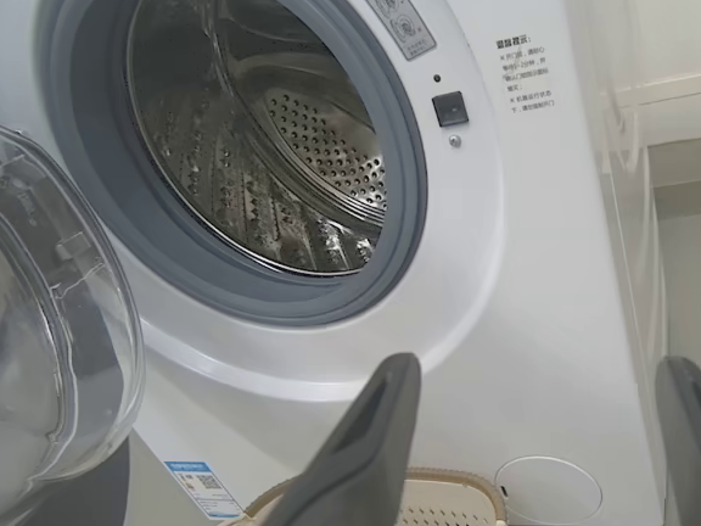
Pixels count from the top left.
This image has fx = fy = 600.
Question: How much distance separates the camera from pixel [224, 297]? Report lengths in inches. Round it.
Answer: Its depth is about 25 in.

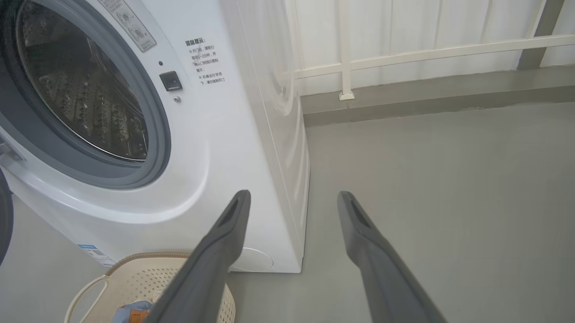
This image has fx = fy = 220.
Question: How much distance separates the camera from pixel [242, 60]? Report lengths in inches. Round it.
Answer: Its depth is about 10 in.

